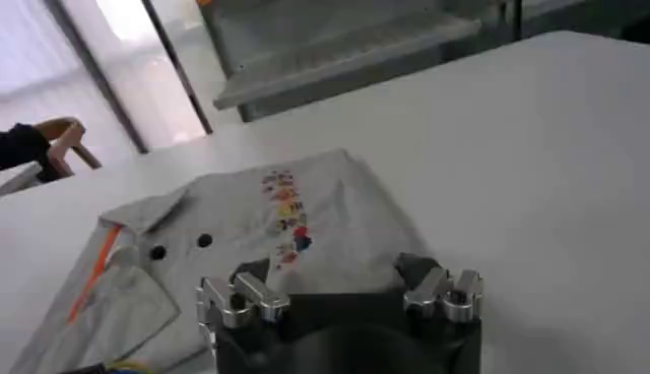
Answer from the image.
Question: What's the straight distance from the shirt at x=254, y=229 over to the spot at x=104, y=338? Write "none" for anything that's not in the picture.
Answer: 13.0 centimetres

Question: Is the spot at x=577, y=50 nearer to the camera than the spot at x=76, y=73, or the other way round?
Answer: The spot at x=577, y=50

Question: Need depth of the spot at x=628, y=163 from the camera.
Answer: 26.6 centimetres

